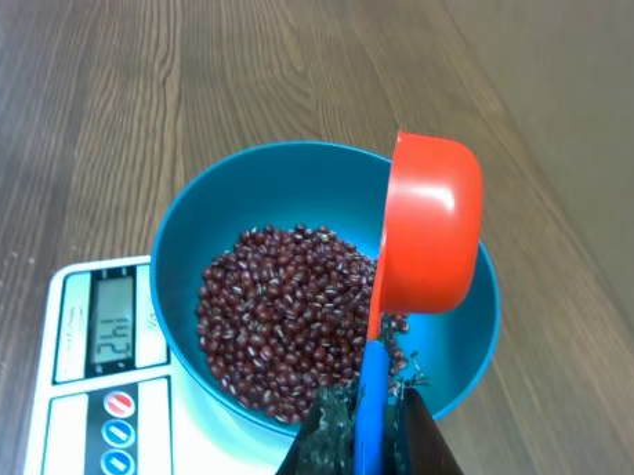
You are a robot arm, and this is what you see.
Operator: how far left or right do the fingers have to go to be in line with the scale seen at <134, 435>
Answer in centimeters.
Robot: left by 12.4 cm
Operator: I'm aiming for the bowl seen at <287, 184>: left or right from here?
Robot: left
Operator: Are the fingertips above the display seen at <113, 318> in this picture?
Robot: no
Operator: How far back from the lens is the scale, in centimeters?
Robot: 22.0 cm
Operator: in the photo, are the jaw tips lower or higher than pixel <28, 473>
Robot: higher
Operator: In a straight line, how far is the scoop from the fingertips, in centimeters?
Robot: 4.9 cm
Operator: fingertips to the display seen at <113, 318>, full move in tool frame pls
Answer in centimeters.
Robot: left by 15.4 cm, down by 7.0 cm and forward by 14.0 cm
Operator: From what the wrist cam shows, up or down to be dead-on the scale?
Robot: down
